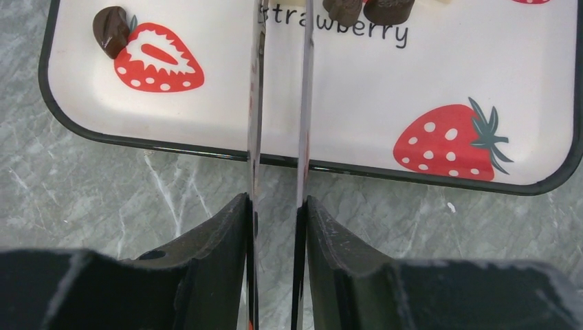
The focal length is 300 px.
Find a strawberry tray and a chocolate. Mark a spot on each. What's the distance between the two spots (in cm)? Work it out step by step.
Strawberry tray: pixel (448, 89), depth ~ 21.0 cm
Chocolate: pixel (110, 20), depth ~ 18.5 cm
Difference in the image plane ~ 22.9 cm
Depth difference = 21.0 - 18.5 = 2.5 cm
Total distance = sqrt(difference in the image plane**2 + depth difference**2) = sqrt(22.9**2 + 2.5**2) = 23.0 cm
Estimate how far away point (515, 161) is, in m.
0.21
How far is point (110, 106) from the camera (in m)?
0.19
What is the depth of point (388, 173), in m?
0.19
